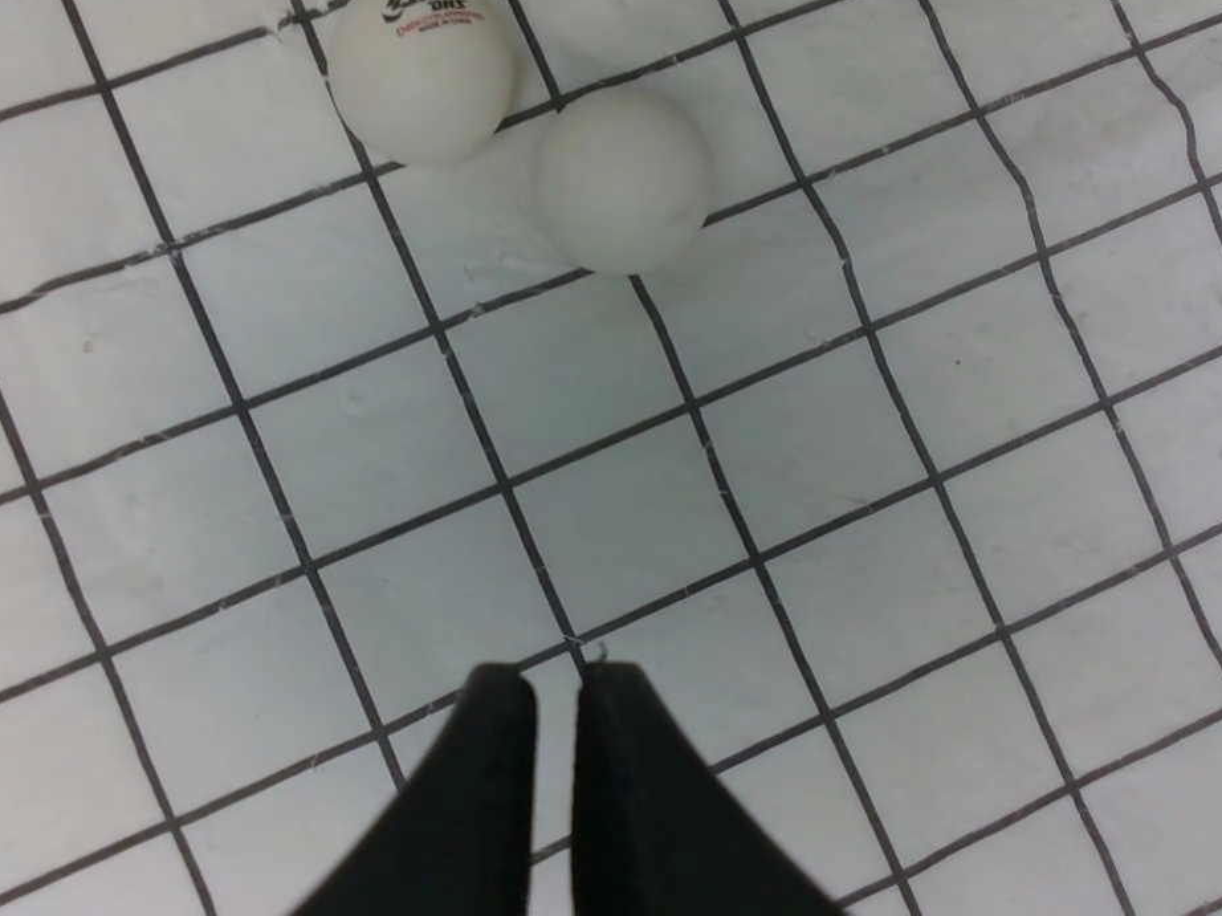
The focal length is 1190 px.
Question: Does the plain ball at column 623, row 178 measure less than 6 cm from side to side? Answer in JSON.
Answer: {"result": true}

